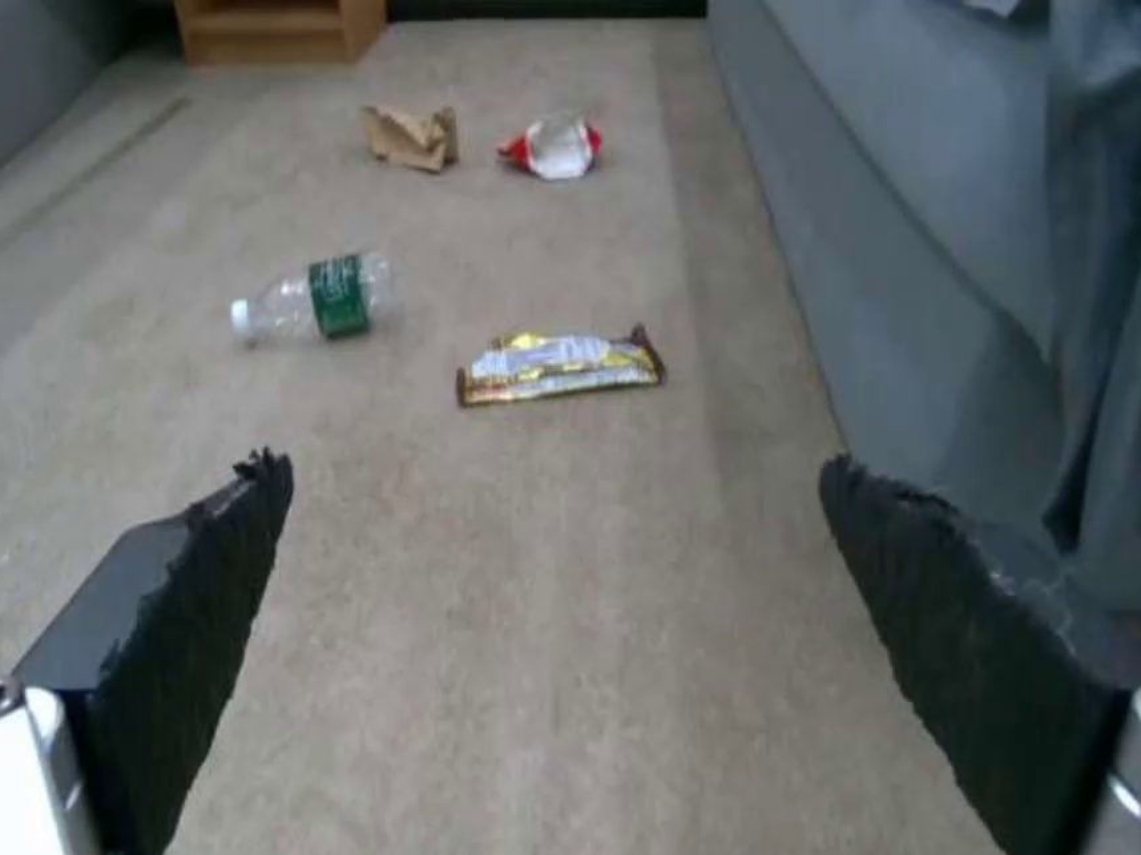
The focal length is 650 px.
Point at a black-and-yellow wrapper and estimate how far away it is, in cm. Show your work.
Pixel: (561, 365)
Endpoints: (457, 375), (654, 350)
Apparent size = sqrt((654 - 457)**2 + (375 - 350)**2) = 199 px
True size ~ 20.6 cm
Distance from the camera = focal length * true size / apparent size = 650 * 20.6 / 199 = 67.3 cm
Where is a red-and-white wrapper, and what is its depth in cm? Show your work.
Pixel: (549, 145)
Endpoints: (499, 156), (602, 143)
Apparent size = sqrt((602 - 499)**2 + (156 - 143)**2) = 104 px
True size ~ 16.2 cm
Distance from the camera = focal length * true size / apparent size = 650 * 16.2 / 104 = 101.2 cm
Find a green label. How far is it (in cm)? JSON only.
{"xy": [321, 299], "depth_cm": 69.8}
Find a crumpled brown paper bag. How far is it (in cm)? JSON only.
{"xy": [410, 134], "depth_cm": 103.6}
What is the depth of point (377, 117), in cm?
106.8
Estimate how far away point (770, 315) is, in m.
0.727
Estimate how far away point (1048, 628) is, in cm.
7.7
